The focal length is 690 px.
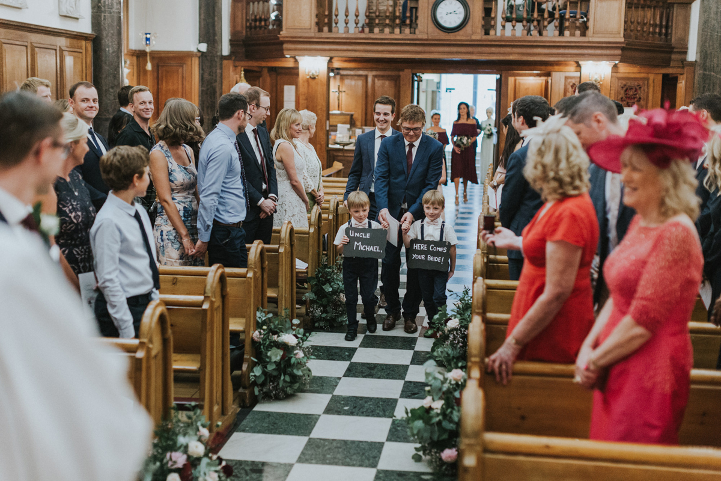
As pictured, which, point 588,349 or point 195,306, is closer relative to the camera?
point 588,349

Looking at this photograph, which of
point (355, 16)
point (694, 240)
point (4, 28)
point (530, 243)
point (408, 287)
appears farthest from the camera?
point (355, 16)

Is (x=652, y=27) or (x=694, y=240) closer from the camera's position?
(x=694, y=240)

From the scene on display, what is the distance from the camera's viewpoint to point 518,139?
16.6 feet

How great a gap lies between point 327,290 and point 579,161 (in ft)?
11.2

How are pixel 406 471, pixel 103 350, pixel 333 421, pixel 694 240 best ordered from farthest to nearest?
pixel 333 421 > pixel 406 471 > pixel 694 240 > pixel 103 350

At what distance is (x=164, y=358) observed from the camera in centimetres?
272

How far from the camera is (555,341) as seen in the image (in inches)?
93.4

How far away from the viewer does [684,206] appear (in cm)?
181

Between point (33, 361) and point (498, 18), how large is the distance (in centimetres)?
1492

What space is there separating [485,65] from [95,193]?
37.9 ft

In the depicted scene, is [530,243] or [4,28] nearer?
[530,243]

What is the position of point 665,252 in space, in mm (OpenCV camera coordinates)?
(793, 30, 1788)

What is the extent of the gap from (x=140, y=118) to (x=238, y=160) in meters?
1.16

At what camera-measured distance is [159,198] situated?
160 inches

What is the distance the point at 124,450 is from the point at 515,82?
14437 millimetres

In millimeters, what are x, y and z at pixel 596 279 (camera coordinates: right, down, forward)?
(891, 148, 2592)

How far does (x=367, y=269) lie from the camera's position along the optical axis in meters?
5.21

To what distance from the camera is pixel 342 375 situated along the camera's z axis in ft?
14.6

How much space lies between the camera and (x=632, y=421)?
186 centimetres

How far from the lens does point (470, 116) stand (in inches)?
568

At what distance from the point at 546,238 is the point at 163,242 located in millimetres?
2628

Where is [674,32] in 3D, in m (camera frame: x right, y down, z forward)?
(6.44, -4.27, 14.11)
